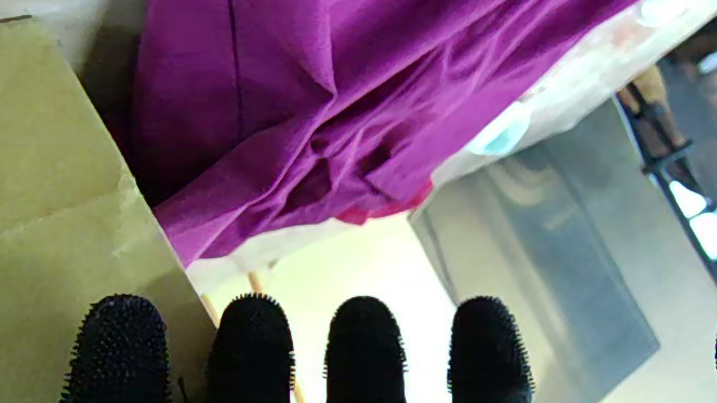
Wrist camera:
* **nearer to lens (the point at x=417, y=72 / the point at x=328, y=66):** point at x=328, y=66
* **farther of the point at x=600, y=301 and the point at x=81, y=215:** point at x=600, y=301
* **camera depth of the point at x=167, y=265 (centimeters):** 15.3
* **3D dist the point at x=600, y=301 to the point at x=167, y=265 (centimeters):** 89.5
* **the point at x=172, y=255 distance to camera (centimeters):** 15.5
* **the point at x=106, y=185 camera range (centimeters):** 15.6
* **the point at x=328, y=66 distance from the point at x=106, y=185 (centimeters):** 6.7
